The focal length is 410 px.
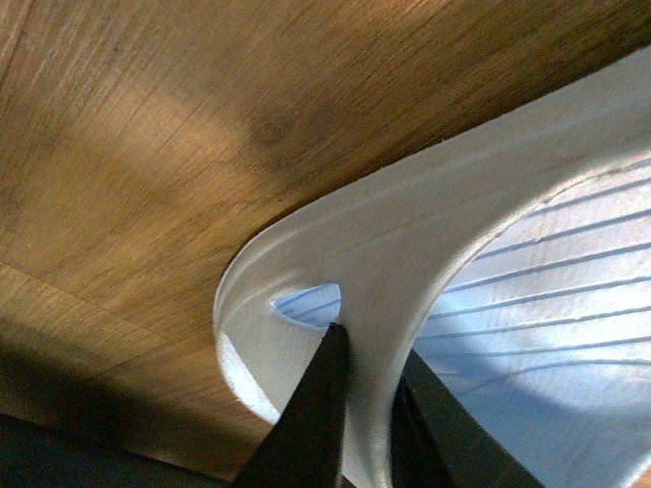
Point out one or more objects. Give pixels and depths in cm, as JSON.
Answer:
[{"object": "white strap", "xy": [376, 286], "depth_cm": 8.9}]

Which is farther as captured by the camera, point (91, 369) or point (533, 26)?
point (91, 369)

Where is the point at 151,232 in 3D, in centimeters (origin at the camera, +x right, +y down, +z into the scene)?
(-6.4, -0.6, 14.9)

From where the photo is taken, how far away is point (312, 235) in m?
0.121

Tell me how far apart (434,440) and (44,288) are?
0.200 metres

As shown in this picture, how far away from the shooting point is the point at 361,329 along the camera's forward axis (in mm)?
86

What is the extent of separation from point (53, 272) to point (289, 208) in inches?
4.87

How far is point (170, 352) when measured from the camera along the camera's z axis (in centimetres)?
22.9

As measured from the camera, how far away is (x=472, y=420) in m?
0.067

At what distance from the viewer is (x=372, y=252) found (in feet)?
0.321

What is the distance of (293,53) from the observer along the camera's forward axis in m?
0.093

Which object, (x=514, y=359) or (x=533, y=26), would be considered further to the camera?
(x=514, y=359)

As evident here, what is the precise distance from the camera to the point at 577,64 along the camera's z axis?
0.283ft

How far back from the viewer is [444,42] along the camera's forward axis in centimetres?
8.7

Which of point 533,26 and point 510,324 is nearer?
point 533,26

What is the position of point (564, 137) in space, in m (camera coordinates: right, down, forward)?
(0.050, -0.023, 0.084)

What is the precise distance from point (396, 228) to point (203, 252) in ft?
0.281

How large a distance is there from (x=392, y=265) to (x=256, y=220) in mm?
62
